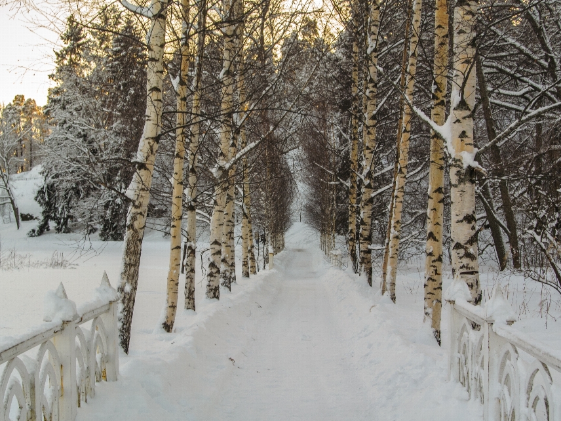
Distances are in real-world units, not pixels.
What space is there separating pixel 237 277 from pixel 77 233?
20.4 meters

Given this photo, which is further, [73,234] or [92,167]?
[73,234]

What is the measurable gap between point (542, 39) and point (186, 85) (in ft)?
34.0

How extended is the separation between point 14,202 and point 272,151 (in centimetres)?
3279

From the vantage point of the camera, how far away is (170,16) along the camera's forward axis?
6547mm

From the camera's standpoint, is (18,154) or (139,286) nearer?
(139,286)

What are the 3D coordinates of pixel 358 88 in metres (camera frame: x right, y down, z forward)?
(2.78, -4.38, 13.93)

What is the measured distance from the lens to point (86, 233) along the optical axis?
831 centimetres

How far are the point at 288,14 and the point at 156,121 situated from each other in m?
4.17

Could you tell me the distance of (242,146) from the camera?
44.8ft

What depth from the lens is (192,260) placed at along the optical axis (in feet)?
27.0

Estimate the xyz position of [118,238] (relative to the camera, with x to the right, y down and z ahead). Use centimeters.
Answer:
(-1370, 237, 3240)

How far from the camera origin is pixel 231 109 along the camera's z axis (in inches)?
359

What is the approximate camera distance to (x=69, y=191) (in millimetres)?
28872

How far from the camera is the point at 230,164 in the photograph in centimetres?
918

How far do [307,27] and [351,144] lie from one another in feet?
26.9

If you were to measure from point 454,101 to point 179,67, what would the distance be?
5168 millimetres

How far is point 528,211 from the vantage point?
1000cm

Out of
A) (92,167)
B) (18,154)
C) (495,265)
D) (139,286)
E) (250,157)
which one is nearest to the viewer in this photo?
(92,167)

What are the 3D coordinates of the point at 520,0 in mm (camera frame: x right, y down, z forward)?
(5389, -4728, 8829)

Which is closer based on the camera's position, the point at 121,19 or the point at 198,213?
the point at 121,19

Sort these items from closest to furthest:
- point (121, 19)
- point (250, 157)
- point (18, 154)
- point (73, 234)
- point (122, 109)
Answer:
1. point (121, 19)
2. point (122, 109)
3. point (250, 157)
4. point (73, 234)
5. point (18, 154)

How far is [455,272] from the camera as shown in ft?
17.2
